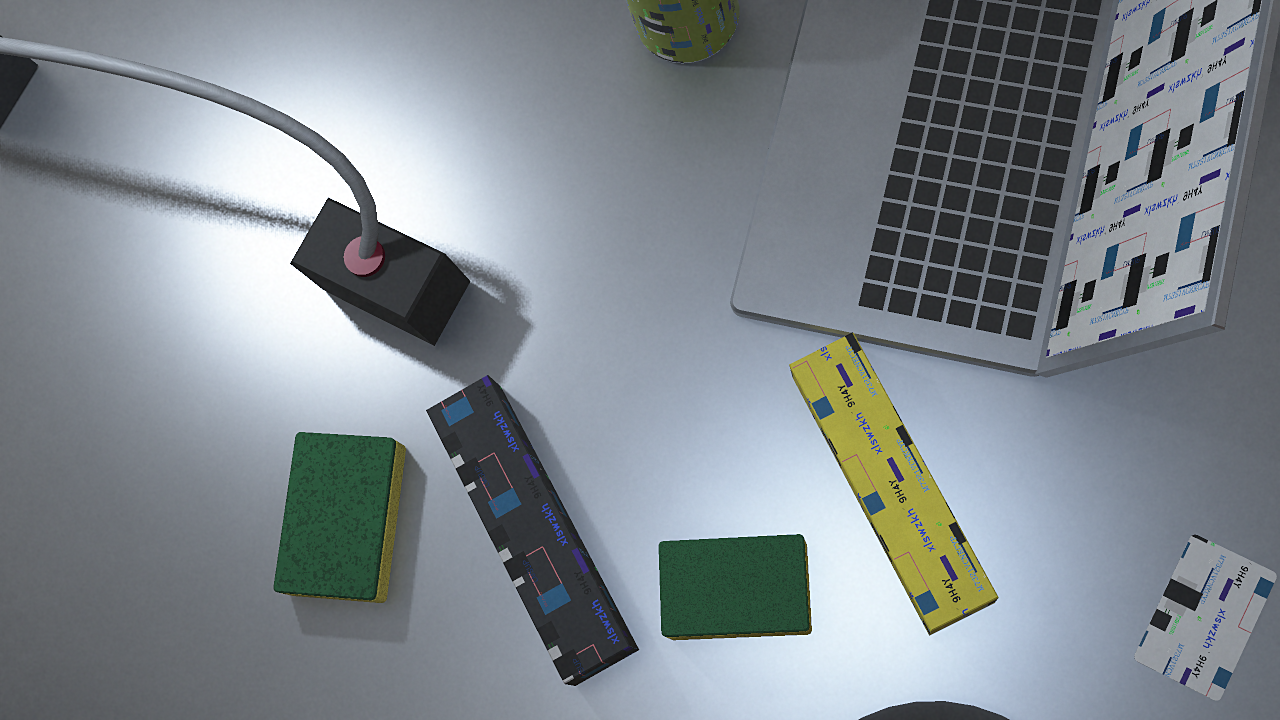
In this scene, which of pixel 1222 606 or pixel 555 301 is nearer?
pixel 1222 606

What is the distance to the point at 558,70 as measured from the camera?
106.5 cm

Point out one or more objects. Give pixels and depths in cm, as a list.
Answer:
- laptop (1010,176): 98.0 cm

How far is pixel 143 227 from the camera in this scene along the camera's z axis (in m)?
1.088

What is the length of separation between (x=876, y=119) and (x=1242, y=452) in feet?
1.033

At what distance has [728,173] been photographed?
1026 millimetres

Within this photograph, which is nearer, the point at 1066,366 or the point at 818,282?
the point at 1066,366

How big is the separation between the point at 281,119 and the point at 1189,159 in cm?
53.6

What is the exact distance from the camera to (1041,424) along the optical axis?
950 millimetres

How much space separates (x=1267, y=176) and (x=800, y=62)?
12.26 inches

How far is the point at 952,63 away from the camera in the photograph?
3.297 feet

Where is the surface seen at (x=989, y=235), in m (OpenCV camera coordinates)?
(0.226, -0.081, 0.972)

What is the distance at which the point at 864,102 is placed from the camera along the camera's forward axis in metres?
1.009

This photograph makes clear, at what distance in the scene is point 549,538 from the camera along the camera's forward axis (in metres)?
0.947

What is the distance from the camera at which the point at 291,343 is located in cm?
104.7

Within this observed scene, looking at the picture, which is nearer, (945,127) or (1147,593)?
(1147,593)

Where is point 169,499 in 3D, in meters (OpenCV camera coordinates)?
(-0.324, 0.096, 1.033)

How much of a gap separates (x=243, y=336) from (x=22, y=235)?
0.644ft
